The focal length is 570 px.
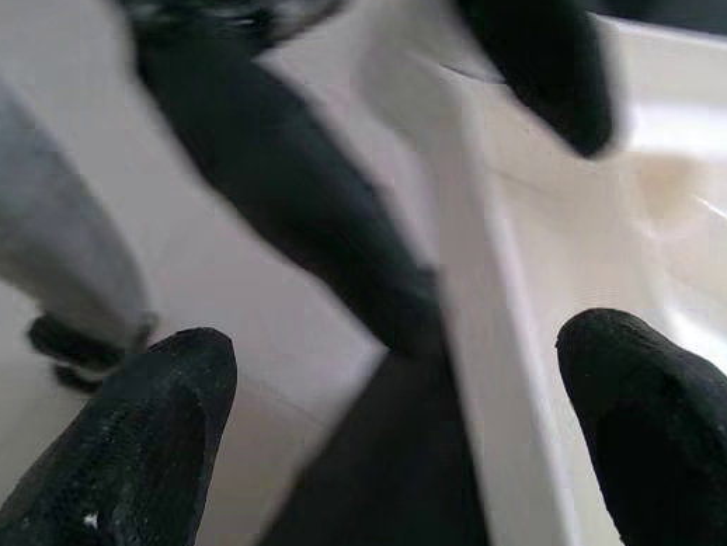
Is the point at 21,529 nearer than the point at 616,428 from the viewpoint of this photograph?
Yes

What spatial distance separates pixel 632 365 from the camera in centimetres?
7.9

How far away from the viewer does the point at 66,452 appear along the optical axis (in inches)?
2.49

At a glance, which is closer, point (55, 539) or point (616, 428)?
point (55, 539)

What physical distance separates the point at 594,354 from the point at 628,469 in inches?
0.70

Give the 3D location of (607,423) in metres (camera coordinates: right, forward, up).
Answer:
(0.036, 0.085, -0.022)

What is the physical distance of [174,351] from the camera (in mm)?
86

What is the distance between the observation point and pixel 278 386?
2.551 feet

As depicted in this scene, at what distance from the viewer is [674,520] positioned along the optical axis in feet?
0.23

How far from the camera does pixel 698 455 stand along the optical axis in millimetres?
66

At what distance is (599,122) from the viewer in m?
0.15

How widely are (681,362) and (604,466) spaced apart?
2.2 cm

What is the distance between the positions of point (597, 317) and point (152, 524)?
0.07 m

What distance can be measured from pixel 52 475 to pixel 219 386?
0.120ft

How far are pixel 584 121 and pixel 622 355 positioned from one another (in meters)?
0.09

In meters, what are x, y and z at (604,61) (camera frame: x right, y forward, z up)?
(0.063, 0.150, 0.055)

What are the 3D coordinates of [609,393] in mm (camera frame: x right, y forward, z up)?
(36, 84, -18)

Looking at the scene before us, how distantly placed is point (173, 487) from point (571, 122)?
5.27 inches

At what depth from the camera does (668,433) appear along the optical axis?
0.07 meters

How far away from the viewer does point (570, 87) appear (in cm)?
15.2
